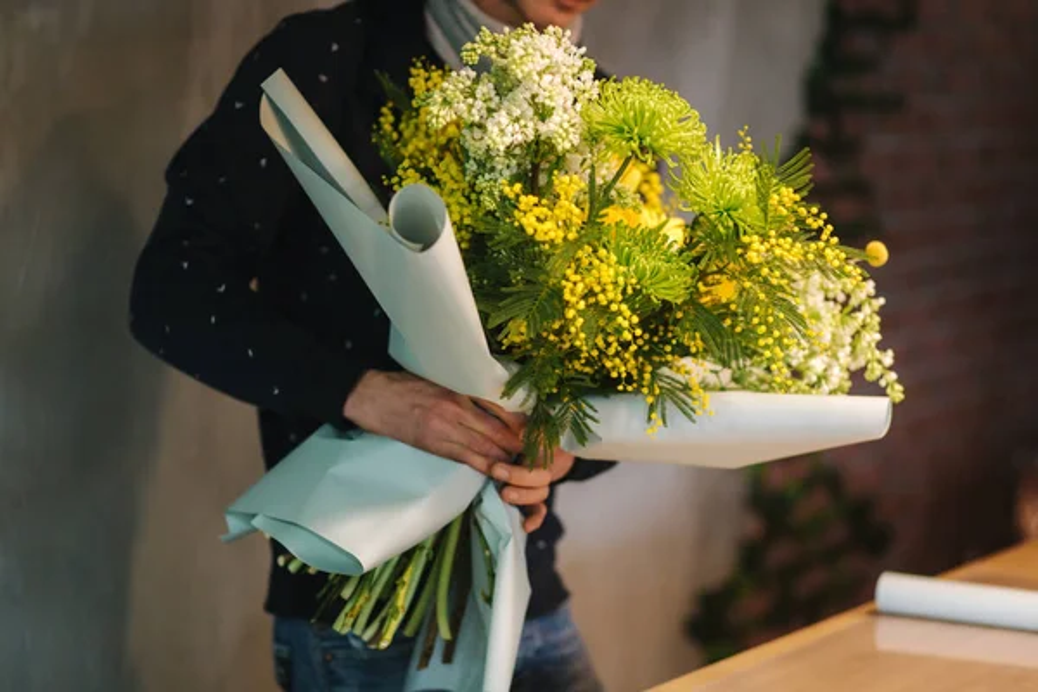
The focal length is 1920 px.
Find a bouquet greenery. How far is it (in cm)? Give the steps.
Position in the image: (613, 265)
Endpoints: (338, 628), (743, 130)
Span in pixels = √((743 - 338)² + (628 - 130)²) = 642 px
Actual span ≈ 58.3 cm
Distance from the camera = focal length · actual span / span in pixels = 1920 · 58.3 / 642 = 174.4 cm
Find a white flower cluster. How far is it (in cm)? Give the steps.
Position in the image: (516, 102)
Endpoints: (466, 151), (575, 45)
Span in pixels = √((575 - 466)² + (151 - 45)²) = 152 px
Actual span ≈ 13.7 cm
Distance from the camera = focal length · actual span / span in pixels = 1920 · 13.7 / 152 = 173.1 cm
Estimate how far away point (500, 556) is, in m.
1.817
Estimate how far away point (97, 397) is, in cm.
214.3
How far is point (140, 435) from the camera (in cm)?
218.5
